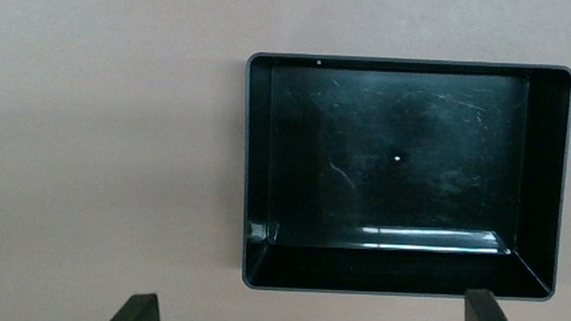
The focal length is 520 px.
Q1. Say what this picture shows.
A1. An empty black rectangular tray sits on a plain beige surface, with the dark tips of a gripper at the bottom edge.

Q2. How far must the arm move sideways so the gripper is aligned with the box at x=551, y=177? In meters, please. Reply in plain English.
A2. Looks like 0.233 m to the right.

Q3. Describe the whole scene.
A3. A black rectangular tray with raised sides rests on the right side of a plain beige surface. It is empty, with light scratches on its base and a bright reflection along its lower side. Two dark gripper tips poke in from the bottom edge of the view.

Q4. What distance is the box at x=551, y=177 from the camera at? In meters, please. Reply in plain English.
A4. 0.550 m.

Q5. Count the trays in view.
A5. There is one tray.

